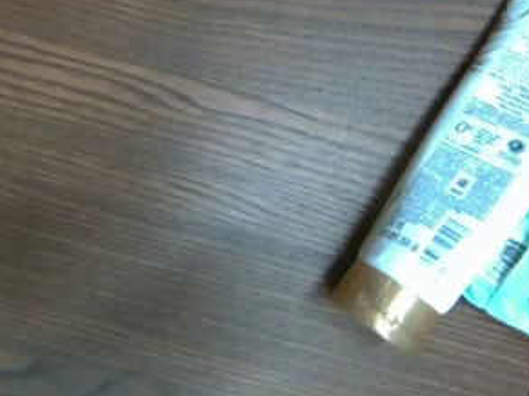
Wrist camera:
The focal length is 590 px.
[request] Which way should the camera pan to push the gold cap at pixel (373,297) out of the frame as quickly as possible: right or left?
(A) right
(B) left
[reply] B
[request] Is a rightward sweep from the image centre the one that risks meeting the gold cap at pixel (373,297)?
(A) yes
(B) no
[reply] A
